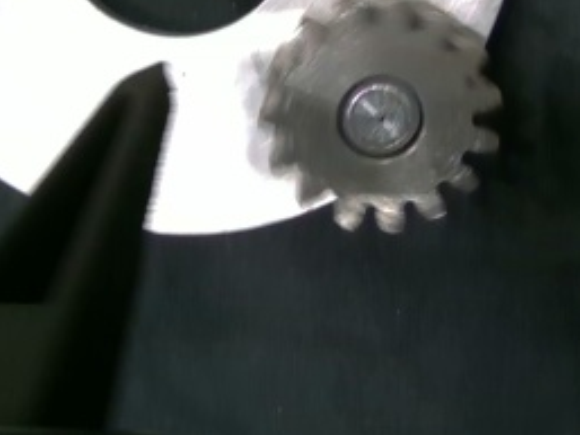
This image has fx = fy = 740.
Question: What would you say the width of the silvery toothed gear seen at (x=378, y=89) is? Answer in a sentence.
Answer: A grasp on the silvery toothed gear seen at (x=378, y=89) requires a jaw opening of about 3.7 centimetres.

